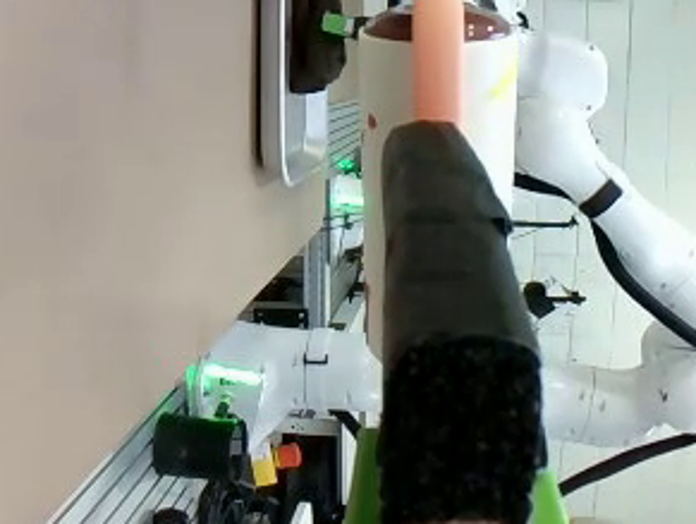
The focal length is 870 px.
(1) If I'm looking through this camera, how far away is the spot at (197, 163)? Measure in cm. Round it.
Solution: 71 cm
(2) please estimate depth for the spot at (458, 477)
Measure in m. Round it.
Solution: 0.11 m
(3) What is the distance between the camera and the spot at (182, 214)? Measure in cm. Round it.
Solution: 68 cm
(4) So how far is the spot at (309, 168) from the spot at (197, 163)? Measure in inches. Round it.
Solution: 16 in
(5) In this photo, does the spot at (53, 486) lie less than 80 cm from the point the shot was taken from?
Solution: yes
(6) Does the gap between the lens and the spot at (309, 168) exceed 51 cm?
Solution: yes
